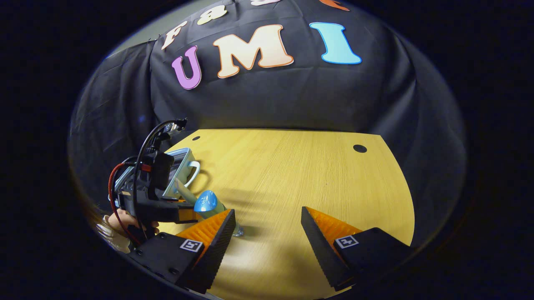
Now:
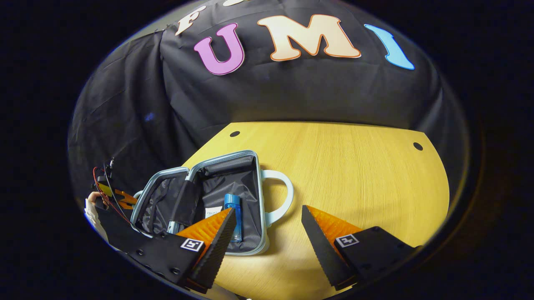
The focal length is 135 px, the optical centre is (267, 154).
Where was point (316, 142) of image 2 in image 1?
[246, 144]
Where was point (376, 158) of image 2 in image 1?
[294, 158]
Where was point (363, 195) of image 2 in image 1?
[259, 187]
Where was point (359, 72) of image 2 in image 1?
[290, 79]
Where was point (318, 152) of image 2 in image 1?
[242, 152]
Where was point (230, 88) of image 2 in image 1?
[195, 101]
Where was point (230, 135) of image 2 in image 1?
[192, 139]
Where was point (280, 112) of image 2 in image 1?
[229, 120]
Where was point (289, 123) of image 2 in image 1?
[237, 129]
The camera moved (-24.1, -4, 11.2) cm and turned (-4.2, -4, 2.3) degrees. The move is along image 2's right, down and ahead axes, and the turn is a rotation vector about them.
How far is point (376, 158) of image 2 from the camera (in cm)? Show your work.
Match in image 1: (294, 158)
Lens distortion: too large to triangulate
Depth ≈ 34.4 cm
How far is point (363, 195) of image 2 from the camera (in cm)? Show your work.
Match in image 1: (259, 187)
Lens distortion: too large to triangulate
Depth ≈ 26.8 cm
